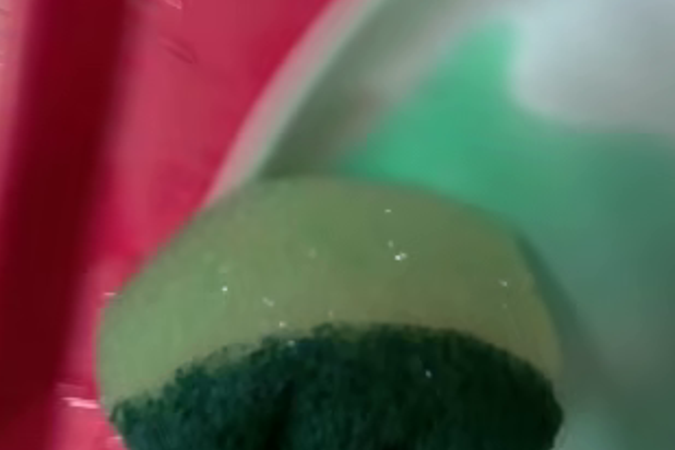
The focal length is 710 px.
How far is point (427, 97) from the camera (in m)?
0.10
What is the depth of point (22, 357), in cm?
11.3
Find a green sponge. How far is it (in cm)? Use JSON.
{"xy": [328, 352], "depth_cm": 8.6}
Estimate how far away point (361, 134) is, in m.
0.10
